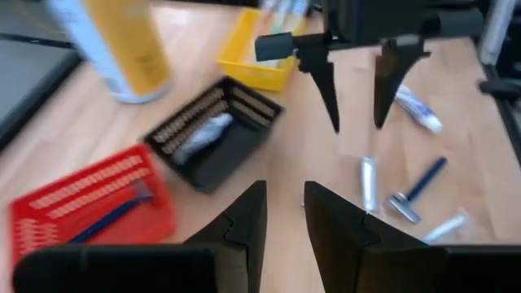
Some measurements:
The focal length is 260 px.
the blue razor target offset from the fingertips: Left by 19 centimeters; down by 13 centimeters; forward by 17 centimeters.
the pale tube L/R of the fingertips: Left.
the pale tube ahead of fingertips along the gripper's pointing direction: 25 centimeters.
